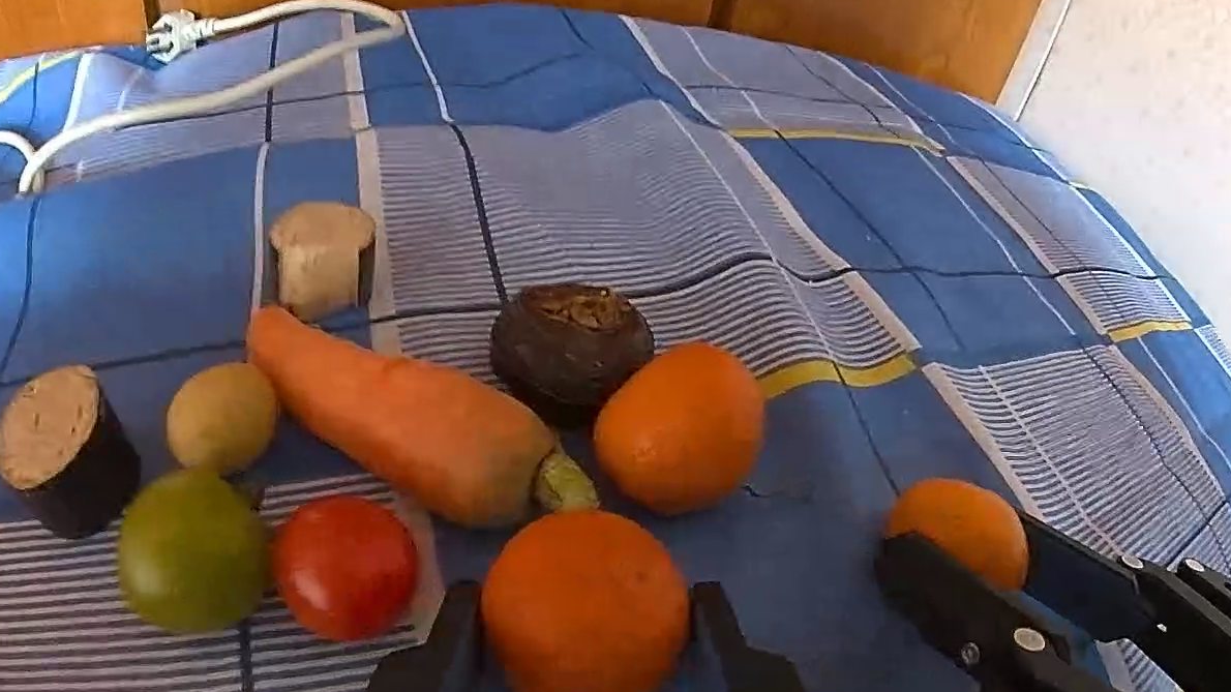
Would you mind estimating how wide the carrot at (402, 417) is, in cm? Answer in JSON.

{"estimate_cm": 2.7}

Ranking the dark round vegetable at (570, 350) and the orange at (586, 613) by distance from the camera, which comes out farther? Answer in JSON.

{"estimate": "dark round vegetable"}

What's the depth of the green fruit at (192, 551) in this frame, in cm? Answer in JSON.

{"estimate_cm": 10.3}

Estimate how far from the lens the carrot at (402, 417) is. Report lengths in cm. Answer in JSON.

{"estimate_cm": 13.1}

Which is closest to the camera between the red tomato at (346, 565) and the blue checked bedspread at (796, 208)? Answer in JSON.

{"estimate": "red tomato"}

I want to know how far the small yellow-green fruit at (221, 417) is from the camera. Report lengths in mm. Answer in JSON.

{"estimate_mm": 130}

